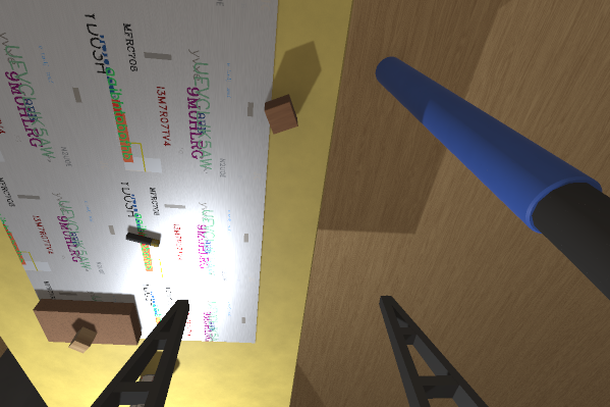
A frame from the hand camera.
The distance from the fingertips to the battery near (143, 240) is thirty-seven centimetres.
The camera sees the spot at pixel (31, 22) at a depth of thirty-one centimetres.
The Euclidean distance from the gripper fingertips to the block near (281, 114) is twenty-four centimetres.
